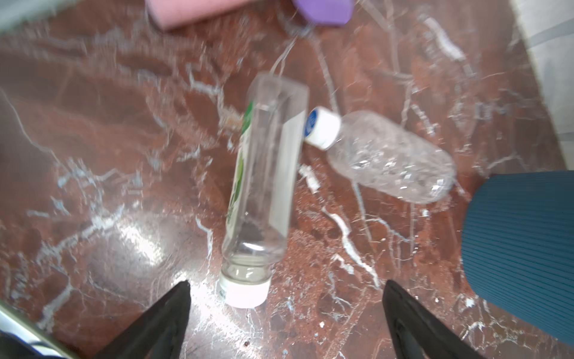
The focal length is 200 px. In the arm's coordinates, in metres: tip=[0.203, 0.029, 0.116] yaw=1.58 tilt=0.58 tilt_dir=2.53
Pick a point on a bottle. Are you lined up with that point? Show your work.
Bottle: pixel (258, 220)
Spot straight below the gripper: (261, 255)
Error right in the picture ~ -0.003 m
Error up in the picture ~ 0.024 m
Picture right, in the arm's axes = (cos(yaw), sin(yaw)) = (cos(1.58), sin(1.58)) = (-0.009, 1.000)
Picture up, in the arm's axes = (-sin(yaw), cos(yaw)) = (-1.000, -0.009)
Move = error right * picture right + error up * picture up = -0.003 * (-0.009, 1.000) + 0.024 * (-1.000, -0.009) = (-0.024, -0.003) m
Target = tip + move = (0.203, 0.029) + (-0.024, -0.003) = (0.179, 0.026) m
Distance to move = sqrt((-0.024)**2 + (-0.003)**2) = 0.024 m
Lined up (within 0.02 m)? 0.024 >= 0.02, so no
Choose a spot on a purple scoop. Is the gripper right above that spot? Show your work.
Purple scoop: pixel (321, 11)
Spot straight below the gripper: (261, 255)
Error right in the picture ~ 0.072 m
Error up in the picture ~ 0.204 m
Picture right, in the arm's axes = (cos(yaw), sin(yaw)) = (cos(1.58), sin(1.58)) = (-0.009, 1.000)
Picture up, in the arm's axes = (-sin(yaw), cos(yaw)) = (-1.000, -0.009)
Move = error right * picture right + error up * picture up = 0.072 * (-0.009, 1.000) + 0.204 * (-1.000, -0.009) = (-0.205, 0.070) m
Target = tip + move = (0.203, 0.029) + (-0.205, 0.070) = (-0.002, 0.099) m
Distance to move = sqrt((-0.205)**2 + 0.070**2) = 0.217 m
Lined up (within 0.02 m)? 0.217 >= 0.02, so no
